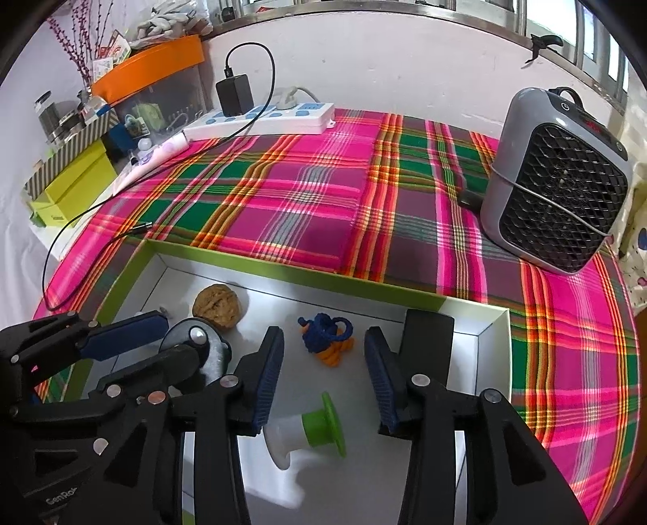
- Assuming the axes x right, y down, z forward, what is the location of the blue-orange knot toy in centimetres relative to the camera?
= 0.1, 3.5, 12.2
